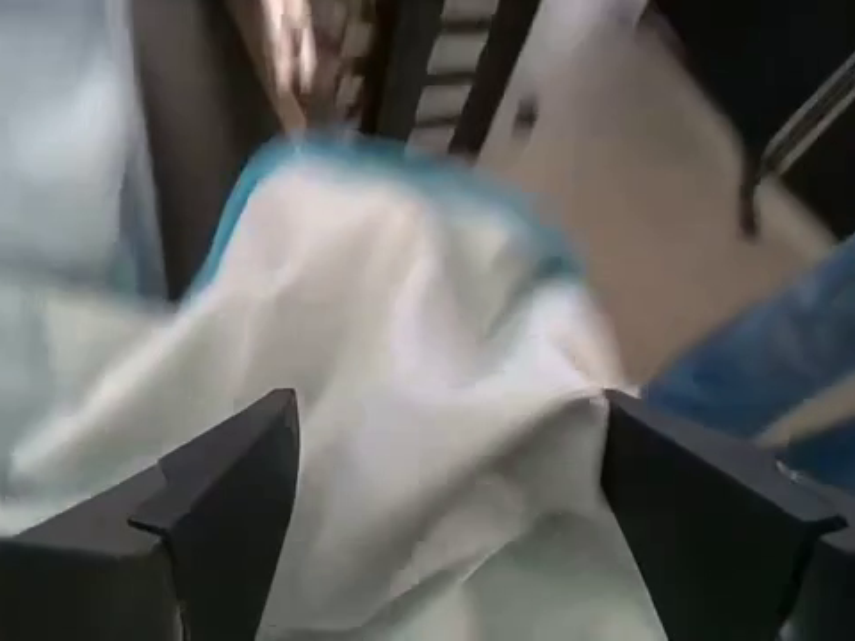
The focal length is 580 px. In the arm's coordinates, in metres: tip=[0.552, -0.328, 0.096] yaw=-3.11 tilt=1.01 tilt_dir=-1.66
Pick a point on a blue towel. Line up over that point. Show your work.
Blue towel: pixel (408, 321)
Spot straight below the gripper: (448, 427)
Offset right in the image: about -0.008 m
Offset up in the image: about 0.016 m
Image right, in the arm's axes = (cos(yaw), sin(yaw)) = (cos(-3.11), sin(-3.11)) = (-1.000, -0.032)
Image up, in the arm's axes = (-sin(yaw), cos(yaw)) = (0.032, -1.000)
Move = offset right * image right + offset up * image up = -0.008 * (-1.000, -0.032) + 0.016 * (0.032, -1.000) = (0.009, -0.016) m
Goal = tip + move = (0.552, -0.328) + (0.009, -0.016) = (0.561, -0.344) m
Length of the move = sqrt(0.009^2 + (-0.016)^2) = 0.018 m
Already lined up (within 0.02 m)? 0.018 < 0.02, so yes
